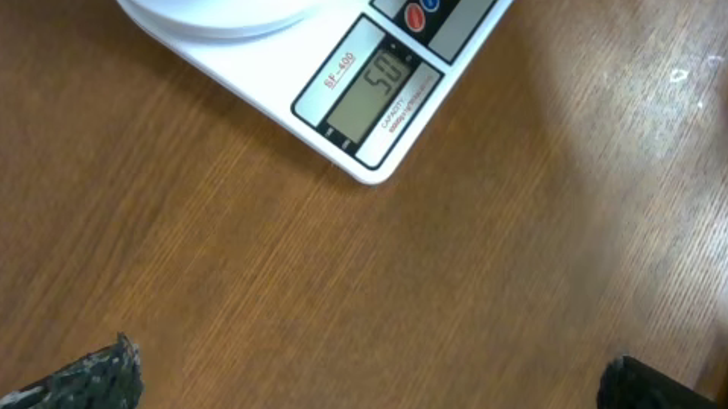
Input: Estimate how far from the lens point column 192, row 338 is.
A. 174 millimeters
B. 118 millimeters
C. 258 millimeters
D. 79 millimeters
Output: C. 258 millimeters
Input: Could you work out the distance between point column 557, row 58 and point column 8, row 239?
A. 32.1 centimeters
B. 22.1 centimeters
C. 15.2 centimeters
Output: A. 32.1 centimeters
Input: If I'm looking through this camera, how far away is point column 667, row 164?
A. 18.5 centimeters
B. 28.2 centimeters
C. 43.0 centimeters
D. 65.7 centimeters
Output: B. 28.2 centimeters
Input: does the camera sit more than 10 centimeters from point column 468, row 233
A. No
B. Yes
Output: B. Yes
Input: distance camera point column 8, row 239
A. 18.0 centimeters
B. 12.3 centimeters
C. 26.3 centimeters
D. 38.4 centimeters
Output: C. 26.3 centimeters
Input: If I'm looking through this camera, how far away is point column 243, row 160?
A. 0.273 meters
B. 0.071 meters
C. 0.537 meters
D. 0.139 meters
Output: A. 0.273 meters
